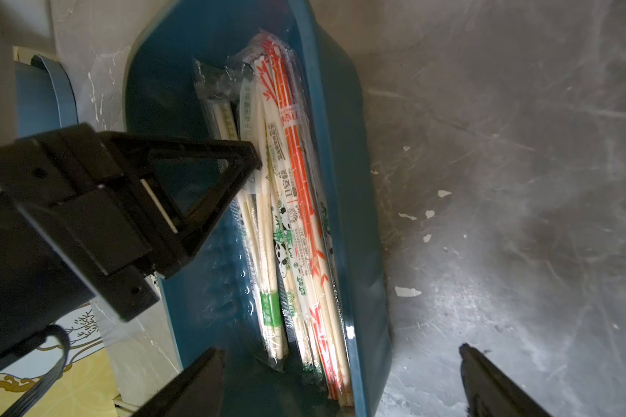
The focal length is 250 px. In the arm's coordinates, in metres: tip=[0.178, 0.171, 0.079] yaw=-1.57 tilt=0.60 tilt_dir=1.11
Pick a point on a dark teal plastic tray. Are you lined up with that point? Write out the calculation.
Dark teal plastic tray: pixel (203, 29)
Going straight down, the gripper lands at: (350, 339)
Error right in the picture ≈ -0.107 m
Error up in the picture ≈ 0.140 m
Picture right, in the arm's axes = (cos(yaw), sin(yaw)) = (cos(-1.57), sin(-1.57)) = (0.001, -1.000)
Picture up, in the arm's axes = (-sin(yaw), cos(yaw)) = (1.000, 0.001)
Move = error right × picture right + error up × picture up = -0.107 × (0.001, -1.000) + 0.140 × (1.000, 0.001) = (0.140, 0.107) m
Goal = tip + move = (0.178, 0.171) + (0.140, 0.107) = (0.318, 0.278) m
Distance to move = √(0.140² + 0.107²) = 0.176 m
Lined up (within 0.02 m)? 0.176 ≥ 0.02, so no
